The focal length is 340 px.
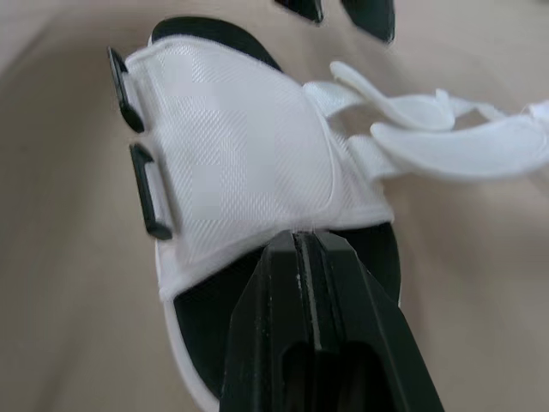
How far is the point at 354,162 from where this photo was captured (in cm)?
13.8

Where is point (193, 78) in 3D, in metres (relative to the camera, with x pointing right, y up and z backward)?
(-0.033, 0.051, -0.133)

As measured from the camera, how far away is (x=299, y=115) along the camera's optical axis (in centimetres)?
13.9

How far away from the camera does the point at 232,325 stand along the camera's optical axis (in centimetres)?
6.3

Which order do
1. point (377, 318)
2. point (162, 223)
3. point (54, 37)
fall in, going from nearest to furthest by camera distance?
point (377, 318) → point (162, 223) → point (54, 37)

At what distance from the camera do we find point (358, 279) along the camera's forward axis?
2.64 inches

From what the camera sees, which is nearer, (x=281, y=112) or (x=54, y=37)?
(x=281, y=112)

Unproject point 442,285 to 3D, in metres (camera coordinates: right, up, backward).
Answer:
(0.075, -0.036, -0.150)

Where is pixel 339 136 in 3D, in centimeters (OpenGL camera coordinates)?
(2.7, 3.0, -14.3)

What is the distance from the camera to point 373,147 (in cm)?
14.3

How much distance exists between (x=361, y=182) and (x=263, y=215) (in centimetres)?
5.2

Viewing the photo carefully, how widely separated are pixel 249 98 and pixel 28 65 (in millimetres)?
207

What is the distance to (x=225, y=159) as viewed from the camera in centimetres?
11.3

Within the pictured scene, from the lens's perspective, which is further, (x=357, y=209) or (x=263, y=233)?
(x=357, y=209)

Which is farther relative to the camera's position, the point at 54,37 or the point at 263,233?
the point at 54,37

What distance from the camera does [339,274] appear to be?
67 mm

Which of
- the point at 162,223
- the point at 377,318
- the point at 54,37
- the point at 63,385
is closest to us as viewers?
the point at 377,318

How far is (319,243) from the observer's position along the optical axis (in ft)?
0.259

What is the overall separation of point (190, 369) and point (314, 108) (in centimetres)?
11.0

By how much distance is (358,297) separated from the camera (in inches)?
2.49

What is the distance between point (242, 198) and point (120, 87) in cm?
6.4

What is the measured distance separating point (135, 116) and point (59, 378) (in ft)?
0.314

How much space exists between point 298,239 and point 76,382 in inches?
3.83
